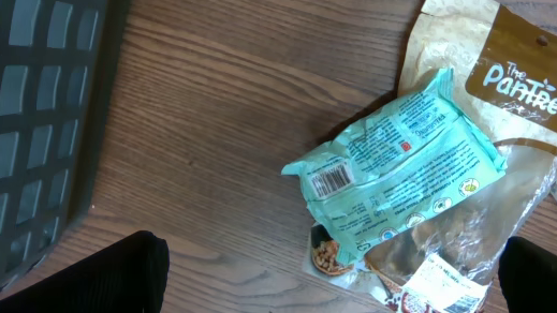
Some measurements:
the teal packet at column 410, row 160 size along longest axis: 4.6 inches
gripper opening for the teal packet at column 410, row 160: 2.8 inches
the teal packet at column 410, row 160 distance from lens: 8.4 inches
